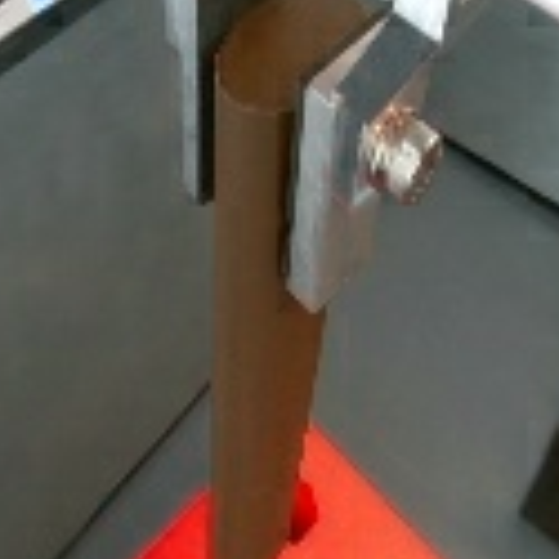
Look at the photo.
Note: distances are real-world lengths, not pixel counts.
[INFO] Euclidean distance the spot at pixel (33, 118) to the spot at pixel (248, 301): 33.8cm
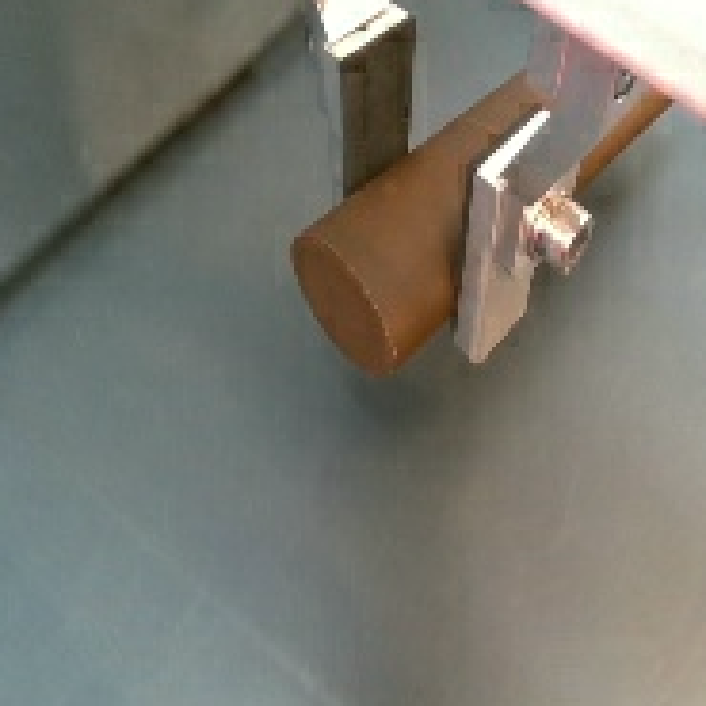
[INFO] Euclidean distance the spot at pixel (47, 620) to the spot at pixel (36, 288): 8.0cm
